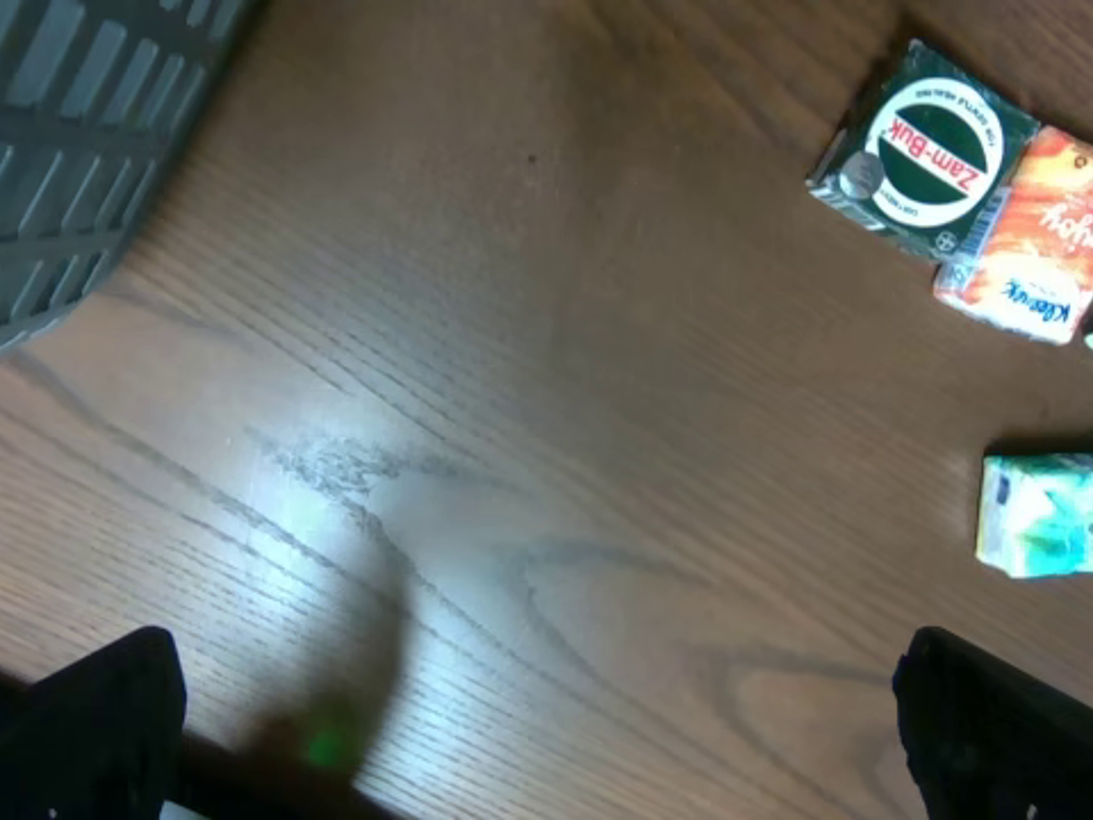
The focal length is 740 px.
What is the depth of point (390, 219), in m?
0.309
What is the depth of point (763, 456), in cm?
33.8
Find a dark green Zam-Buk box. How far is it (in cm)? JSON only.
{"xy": [921, 160], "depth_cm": 28.8}
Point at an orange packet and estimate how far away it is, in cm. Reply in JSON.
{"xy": [1066, 212], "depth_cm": 28.7}
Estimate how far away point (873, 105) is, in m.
0.286
